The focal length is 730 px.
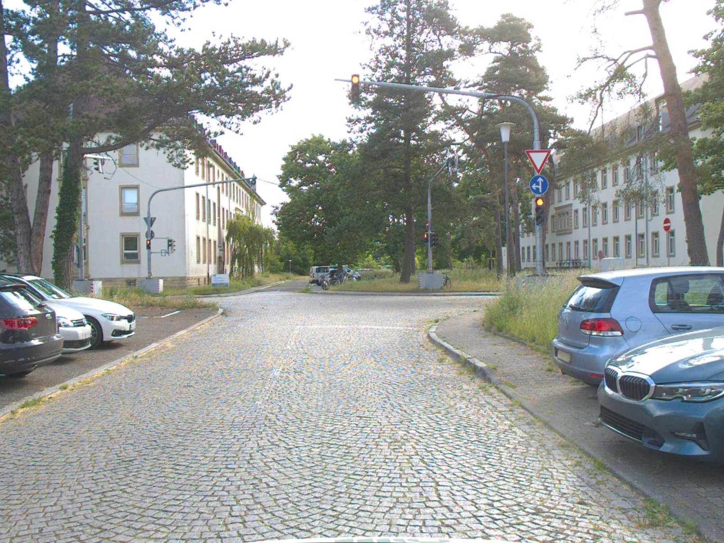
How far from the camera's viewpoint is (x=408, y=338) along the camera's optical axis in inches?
661

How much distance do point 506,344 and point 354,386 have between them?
16.3ft

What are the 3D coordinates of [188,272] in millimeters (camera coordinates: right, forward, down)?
(-13332, 55901, 90)

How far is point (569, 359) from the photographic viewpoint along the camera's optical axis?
28.3 feet

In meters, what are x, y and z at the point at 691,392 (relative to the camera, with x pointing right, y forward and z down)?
(2.44, 5.45, 0.85)

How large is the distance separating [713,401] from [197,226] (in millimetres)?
57596

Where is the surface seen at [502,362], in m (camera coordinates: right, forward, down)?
(2.14, 11.21, 1.32)

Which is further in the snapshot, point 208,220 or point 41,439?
point 208,220

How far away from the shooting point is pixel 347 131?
171 ft

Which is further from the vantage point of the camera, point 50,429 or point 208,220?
point 208,220

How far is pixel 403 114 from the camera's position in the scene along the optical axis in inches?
1870

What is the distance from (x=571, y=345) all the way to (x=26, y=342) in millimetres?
7018

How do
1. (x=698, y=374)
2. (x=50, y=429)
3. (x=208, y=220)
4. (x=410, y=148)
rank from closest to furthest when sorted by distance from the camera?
(x=698, y=374) → (x=50, y=429) → (x=410, y=148) → (x=208, y=220)

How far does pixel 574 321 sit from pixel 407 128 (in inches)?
1581

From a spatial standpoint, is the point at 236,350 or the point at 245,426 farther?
the point at 236,350

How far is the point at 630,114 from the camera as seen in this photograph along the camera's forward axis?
27876mm

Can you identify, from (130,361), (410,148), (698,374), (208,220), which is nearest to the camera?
(698,374)

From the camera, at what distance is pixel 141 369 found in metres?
12.1

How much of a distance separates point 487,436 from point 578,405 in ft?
6.42

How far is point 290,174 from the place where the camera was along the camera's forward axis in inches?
2504

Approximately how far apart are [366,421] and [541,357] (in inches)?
204

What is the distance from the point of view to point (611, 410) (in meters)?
6.40

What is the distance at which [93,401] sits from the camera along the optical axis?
9.07 meters
